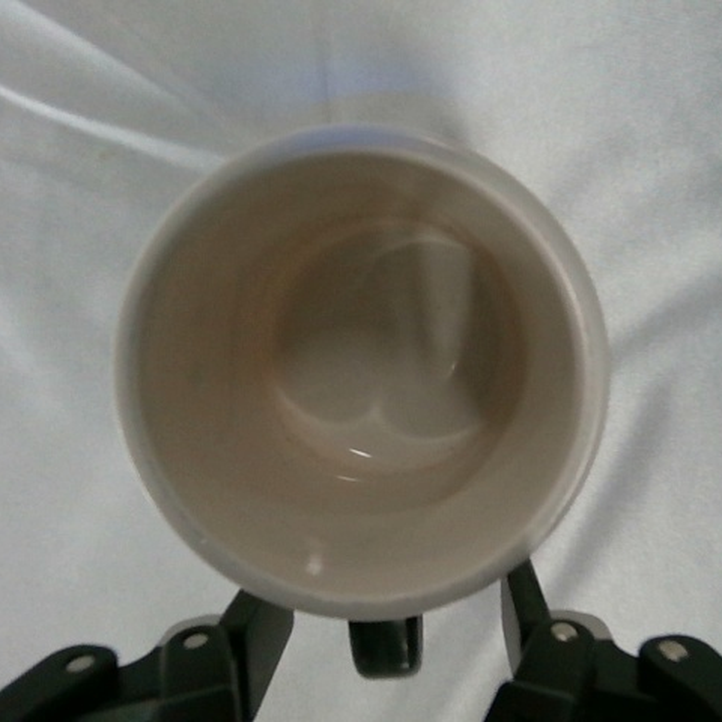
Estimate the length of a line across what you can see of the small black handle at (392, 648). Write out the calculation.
True size ≈ 1.5 cm
Edge pixels: (352, 652), (421, 646)
Size in the image = √((421 - 352)² + (652 - 646)²) = 69 px
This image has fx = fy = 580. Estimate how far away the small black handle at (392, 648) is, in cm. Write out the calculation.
Distance = focal length × true size / size in the image = 580 × 1.5 / 69 = 12.6 cm
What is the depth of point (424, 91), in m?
0.19
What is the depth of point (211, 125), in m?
0.19
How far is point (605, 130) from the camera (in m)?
0.19
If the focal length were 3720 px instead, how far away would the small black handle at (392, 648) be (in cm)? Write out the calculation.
Distance = focal length × true size / size in the image = 3720 × 1.5 / 69 = 80.9 cm
